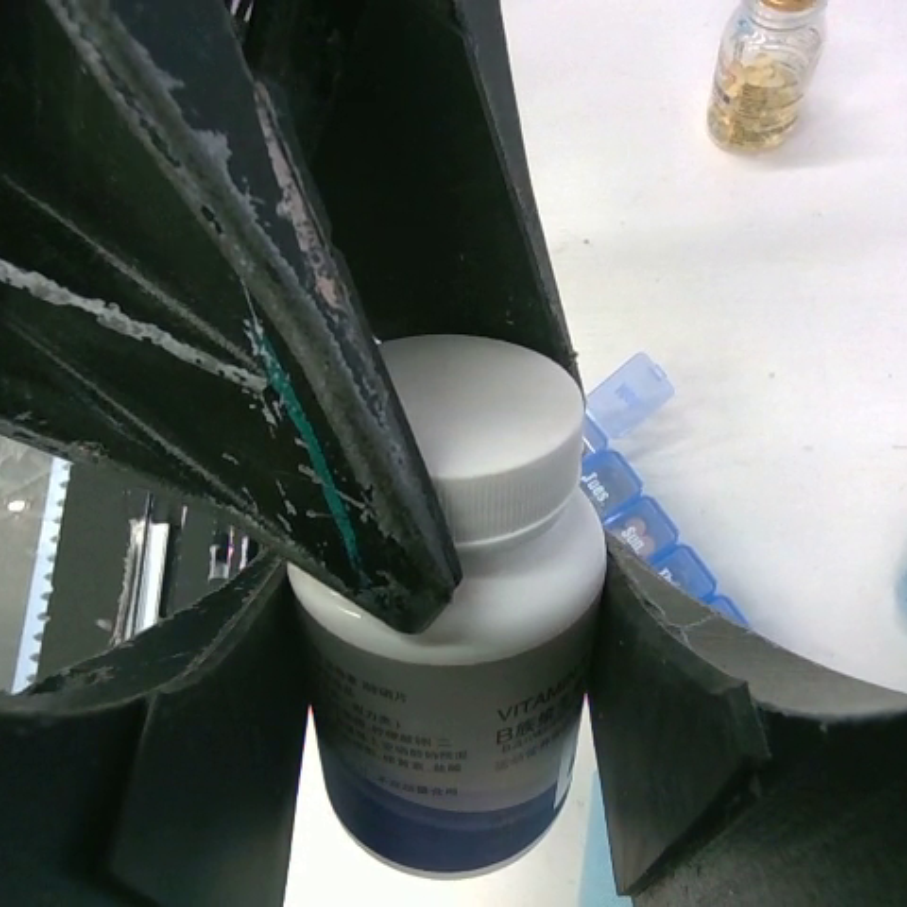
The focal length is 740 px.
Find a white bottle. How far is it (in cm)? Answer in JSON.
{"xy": [446, 722], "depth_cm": 10.2}
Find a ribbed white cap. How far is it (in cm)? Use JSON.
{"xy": [492, 407], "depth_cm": 9.9}
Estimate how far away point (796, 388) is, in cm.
37.9
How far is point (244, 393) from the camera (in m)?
0.08
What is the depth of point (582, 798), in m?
0.34
